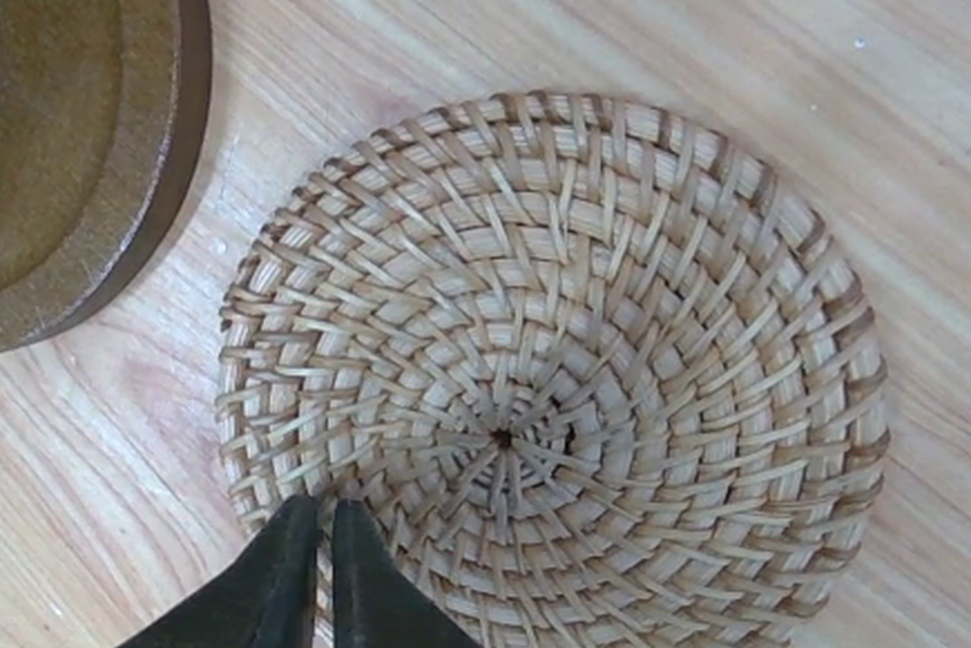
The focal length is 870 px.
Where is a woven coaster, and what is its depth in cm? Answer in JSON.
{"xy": [554, 329], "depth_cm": 13.4}
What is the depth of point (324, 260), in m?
0.142
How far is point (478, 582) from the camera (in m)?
0.149
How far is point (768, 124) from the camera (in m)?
0.124
